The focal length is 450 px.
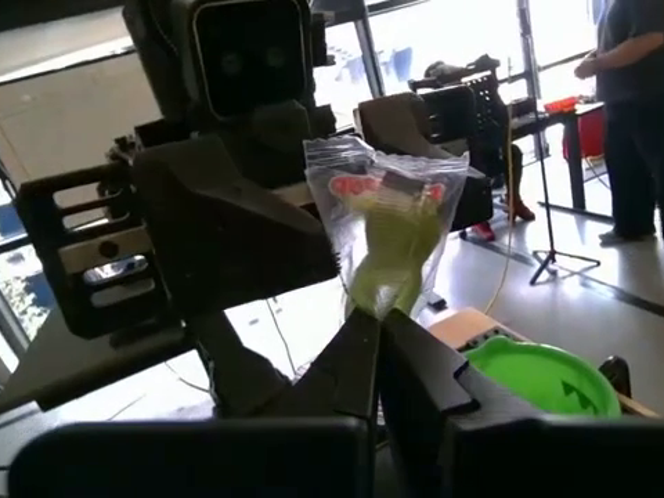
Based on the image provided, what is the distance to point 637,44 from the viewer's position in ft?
6.341

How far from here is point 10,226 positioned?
2937 millimetres

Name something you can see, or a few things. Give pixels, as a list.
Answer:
- clear greyish-green candy packet (382, 220)

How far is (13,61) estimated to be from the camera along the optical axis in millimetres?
2584

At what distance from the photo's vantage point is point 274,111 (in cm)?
18.3

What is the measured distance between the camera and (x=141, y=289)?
6.54 inches

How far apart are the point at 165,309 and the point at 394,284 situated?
4.15 inches

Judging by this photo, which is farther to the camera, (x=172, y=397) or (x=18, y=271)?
(x=18, y=271)

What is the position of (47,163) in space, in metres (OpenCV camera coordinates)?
(-1.614, -0.483, 2.549)

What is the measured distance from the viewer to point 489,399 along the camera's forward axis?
6.2 cm

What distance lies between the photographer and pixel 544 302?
7.535 ft

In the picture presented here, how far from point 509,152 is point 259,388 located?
232.5cm

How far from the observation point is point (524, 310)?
2.278 meters

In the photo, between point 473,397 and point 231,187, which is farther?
point 231,187

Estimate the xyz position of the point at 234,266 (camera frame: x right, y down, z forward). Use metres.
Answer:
(-0.030, 0.005, 0.140)

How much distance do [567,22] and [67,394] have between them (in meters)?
4.944

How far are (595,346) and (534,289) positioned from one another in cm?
58.5

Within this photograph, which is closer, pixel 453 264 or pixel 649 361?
pixel 649 361
